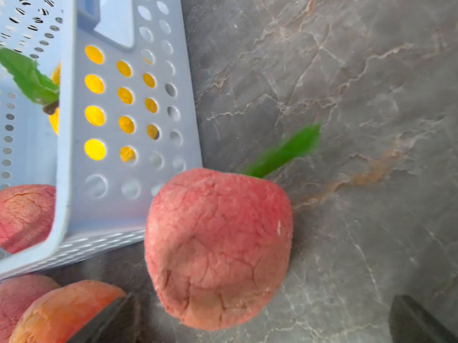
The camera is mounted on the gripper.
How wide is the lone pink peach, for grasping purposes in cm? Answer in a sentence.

It's about 5.7 centimeters across.

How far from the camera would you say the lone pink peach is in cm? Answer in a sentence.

I'd say 9.9 centimeters.

